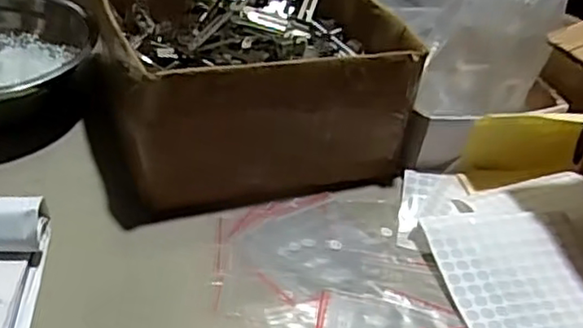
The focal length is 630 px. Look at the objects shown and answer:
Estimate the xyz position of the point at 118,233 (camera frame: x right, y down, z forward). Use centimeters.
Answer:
(-14.1, 5.7, 49.6)

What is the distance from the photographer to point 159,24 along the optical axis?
2.352ft

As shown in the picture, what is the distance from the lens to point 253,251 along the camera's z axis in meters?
0.502

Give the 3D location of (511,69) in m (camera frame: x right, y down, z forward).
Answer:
(0.193, -0.081, 0.587)

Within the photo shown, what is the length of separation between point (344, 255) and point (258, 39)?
25.6 cm

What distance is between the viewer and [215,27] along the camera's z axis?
698 millimetres

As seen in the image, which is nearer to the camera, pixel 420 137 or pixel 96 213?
pixel 96 213

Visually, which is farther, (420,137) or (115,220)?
(420,137)

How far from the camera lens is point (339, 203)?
22.06 inches

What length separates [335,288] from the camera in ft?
1.568

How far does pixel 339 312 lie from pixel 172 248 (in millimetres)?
143

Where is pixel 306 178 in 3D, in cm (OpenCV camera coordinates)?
(1.3, 1.4, 57.3)

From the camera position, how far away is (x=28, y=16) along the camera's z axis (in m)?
0.653

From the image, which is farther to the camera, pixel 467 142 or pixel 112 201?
pixel 467 142

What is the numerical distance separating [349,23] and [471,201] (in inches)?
8.92

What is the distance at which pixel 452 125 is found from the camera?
1.918 ft

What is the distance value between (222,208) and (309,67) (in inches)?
5.47

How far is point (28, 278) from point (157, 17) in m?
0.391

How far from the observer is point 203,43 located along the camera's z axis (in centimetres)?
68.3

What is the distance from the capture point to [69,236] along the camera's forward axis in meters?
0.479

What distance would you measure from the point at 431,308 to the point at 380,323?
0.152 ft
